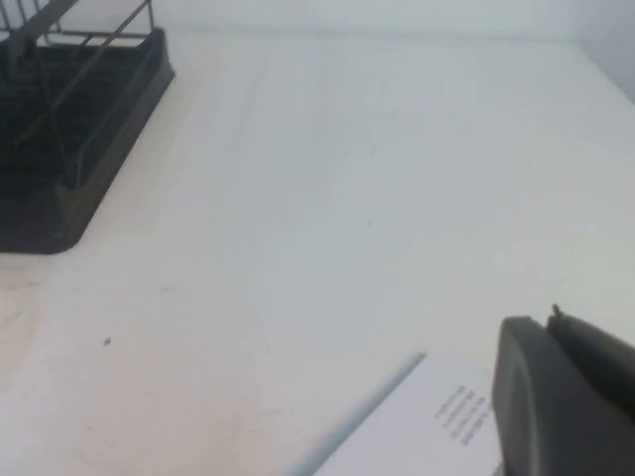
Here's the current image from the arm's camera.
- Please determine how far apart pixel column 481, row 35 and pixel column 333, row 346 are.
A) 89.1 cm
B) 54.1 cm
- B
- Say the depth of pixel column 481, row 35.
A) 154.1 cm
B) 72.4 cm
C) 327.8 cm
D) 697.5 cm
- B
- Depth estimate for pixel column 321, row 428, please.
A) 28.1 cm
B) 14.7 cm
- A
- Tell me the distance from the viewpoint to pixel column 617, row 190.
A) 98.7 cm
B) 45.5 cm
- B
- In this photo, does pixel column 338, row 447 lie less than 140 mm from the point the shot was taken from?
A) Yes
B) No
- B
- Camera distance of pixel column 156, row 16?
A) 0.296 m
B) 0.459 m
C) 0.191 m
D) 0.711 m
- D
